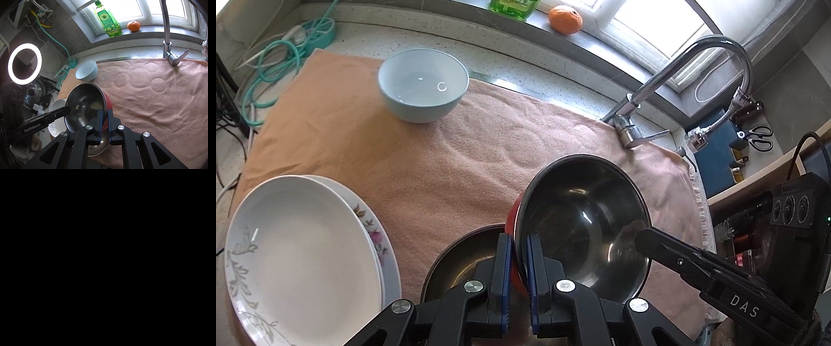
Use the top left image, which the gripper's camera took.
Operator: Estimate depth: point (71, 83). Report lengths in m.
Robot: 0.454 m
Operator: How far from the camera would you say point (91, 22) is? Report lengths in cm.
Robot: 46.6 cm
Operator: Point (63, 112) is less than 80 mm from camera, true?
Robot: no
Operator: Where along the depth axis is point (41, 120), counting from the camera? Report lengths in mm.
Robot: 96 mm
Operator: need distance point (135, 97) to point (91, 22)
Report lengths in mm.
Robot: 567 mm
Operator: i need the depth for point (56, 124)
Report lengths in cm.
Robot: 31.3 cm
